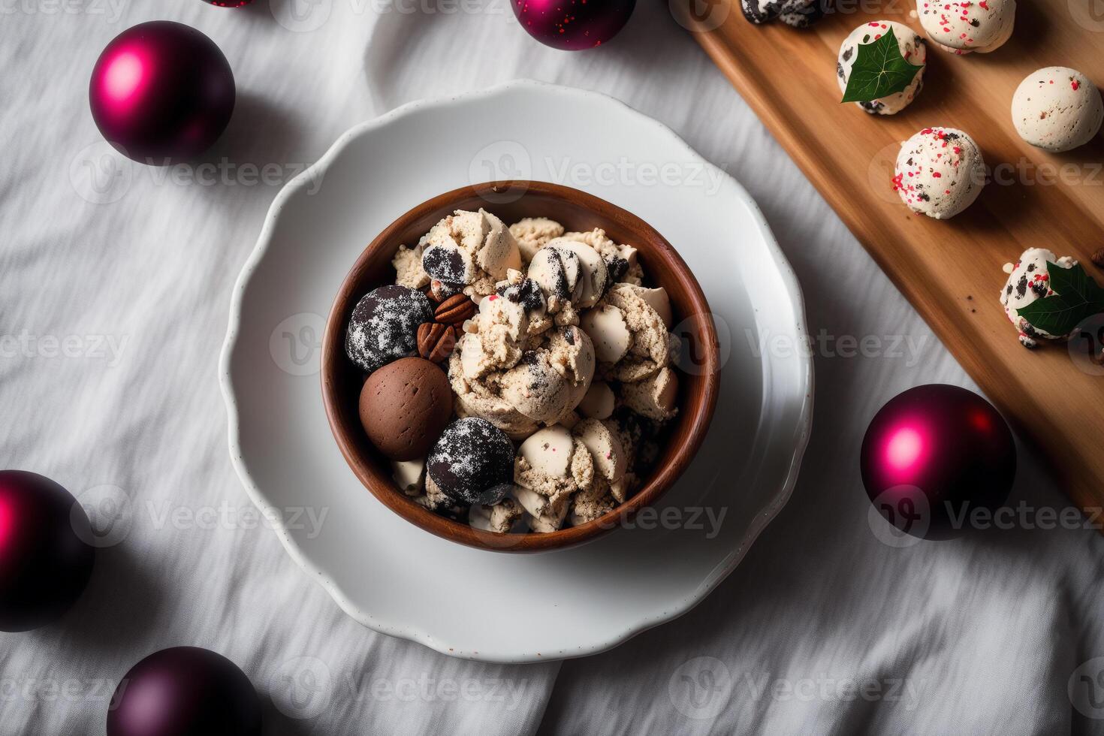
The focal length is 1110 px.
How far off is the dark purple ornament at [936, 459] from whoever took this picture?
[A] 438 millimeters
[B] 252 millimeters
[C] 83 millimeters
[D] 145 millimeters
A
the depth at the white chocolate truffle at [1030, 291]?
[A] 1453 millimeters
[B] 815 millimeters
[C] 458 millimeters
C
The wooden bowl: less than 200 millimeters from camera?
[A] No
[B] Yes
A
